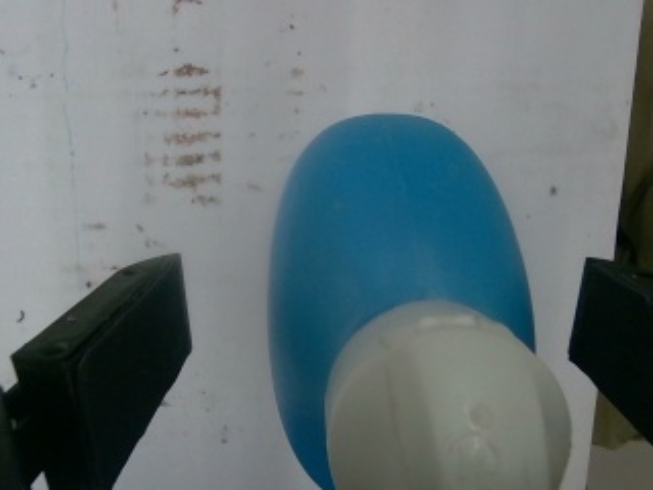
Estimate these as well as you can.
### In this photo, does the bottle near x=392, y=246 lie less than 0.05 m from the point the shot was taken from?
no

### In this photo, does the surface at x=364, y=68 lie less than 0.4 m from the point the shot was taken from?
yes

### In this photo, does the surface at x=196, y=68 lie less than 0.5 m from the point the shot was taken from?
yes

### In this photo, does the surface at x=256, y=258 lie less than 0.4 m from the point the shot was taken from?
yes

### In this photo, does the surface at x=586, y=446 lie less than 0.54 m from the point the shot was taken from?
yes

